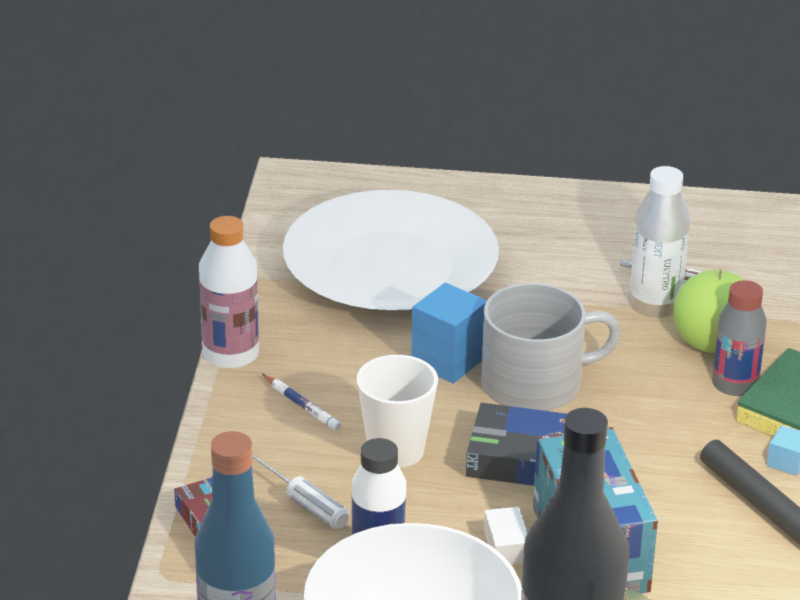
Given the surface at 171,306 and the plate at pixel 389,248, return the one farther from the camera. Use a full sentence.
From the camera's viewpoint, the farther of the surface at 171,306 and the plate at pixel 389,248 is the surface at 171,306.
Let me know whether the bottle at pixel 229,296 is farther from the camera than 3 m.
no
From the camera, how far is the pen at pixel 304,403? Use a full sentence.
The image puts the pen at pixel 304,403 at a depth of 2.15 m.
I want to know how far the surface at 400,221 is from the camera. Use a full sentence.
Relative to the camera, the surface at 400,221 sits at a depth of 2.39 m.
How do the surface at 66,420 and the surface at 361,264 compare, which is closer to the camera? Use a full sentence.
Of the two, the surface at 66,420 and the surface at 361,264, the one nearest the camera is the surface at 361,264.
